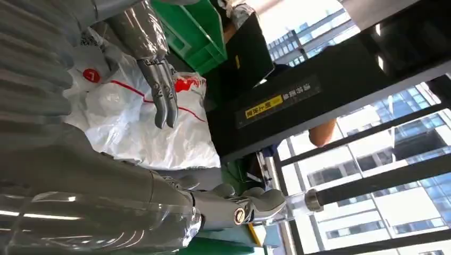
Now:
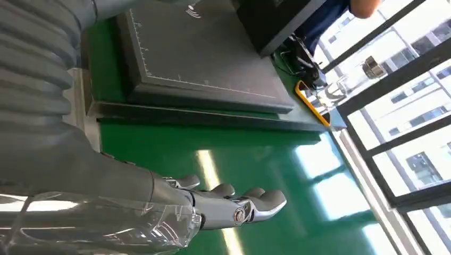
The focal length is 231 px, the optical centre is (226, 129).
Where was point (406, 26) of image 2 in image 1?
[354, 147]
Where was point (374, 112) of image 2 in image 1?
[317, 216]
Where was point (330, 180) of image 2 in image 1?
out of view
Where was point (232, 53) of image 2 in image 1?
hidden
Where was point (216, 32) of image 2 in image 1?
hidden
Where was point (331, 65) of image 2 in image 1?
[290, 159]
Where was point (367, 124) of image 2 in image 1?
[310, 226]
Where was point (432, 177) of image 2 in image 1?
out of view
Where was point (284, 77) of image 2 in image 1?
[233, 184]
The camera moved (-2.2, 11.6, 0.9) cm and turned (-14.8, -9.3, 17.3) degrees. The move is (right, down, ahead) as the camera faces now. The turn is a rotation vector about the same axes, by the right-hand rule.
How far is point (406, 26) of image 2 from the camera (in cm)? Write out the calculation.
In image 1: (354, 147)
Lens distortion: small
With the camera's turn undone = (354, 147) rotated by (14.8, 9.3, -17.3) degrees = (404, 34)
Parallax in y = 34 - 26 = 8 px, too small to triangulate
Depth by eye ≈ 282.2 cm
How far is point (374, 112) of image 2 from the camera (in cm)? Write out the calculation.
In image 1: (317, 216)
Lens distortion: small
With the camera's turn undone = (317, 216) rotated by (14.8, 9.3, -17.3) degrees = (372, 121)
Parallax in y = 121 - 112 = 9 px, too small to triangulate
Depth by eye ≈ 304.9 cm
